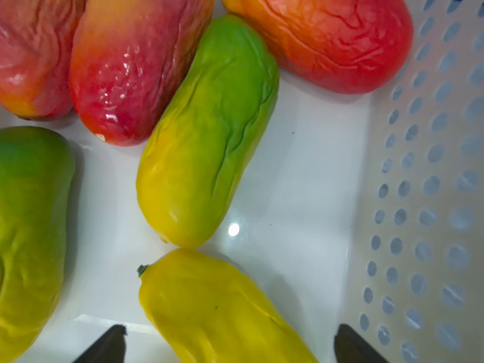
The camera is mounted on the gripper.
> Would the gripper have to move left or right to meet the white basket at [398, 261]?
right
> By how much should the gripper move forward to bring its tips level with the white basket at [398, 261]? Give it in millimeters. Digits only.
32
